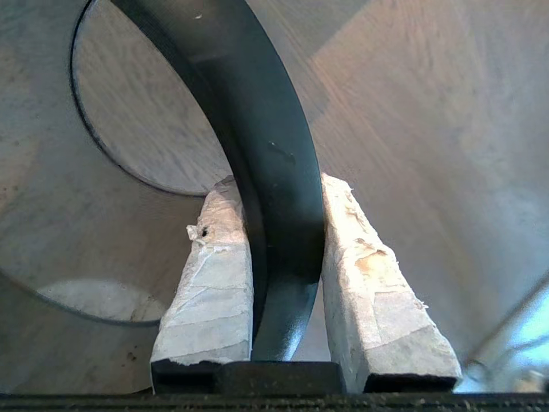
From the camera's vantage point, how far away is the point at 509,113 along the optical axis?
905mm

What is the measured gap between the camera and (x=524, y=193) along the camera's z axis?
3.194ft

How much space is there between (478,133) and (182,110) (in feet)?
2.225

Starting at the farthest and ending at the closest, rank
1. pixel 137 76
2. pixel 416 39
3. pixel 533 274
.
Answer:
pixel 533 274 > pixel 416 39 > pixel 137 76

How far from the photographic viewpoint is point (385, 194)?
0.833 m

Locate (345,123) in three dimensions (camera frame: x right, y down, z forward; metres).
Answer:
(0.145, -0.171, 0.775)

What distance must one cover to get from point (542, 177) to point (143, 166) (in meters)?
0.987

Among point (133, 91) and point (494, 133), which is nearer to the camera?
point (133, 91)

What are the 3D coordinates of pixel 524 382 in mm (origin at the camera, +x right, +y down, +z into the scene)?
(705, 500, 1078)

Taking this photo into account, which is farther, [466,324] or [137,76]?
[466,324]

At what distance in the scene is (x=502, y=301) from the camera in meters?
1.007

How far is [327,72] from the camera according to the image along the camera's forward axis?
747 mm

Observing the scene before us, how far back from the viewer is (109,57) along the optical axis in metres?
0.607

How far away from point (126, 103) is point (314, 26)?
0.390 meters

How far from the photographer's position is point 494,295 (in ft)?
3.251

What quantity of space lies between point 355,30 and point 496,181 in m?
0.508

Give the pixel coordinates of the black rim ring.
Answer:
(259, 115)

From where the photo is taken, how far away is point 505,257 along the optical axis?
3.234ft
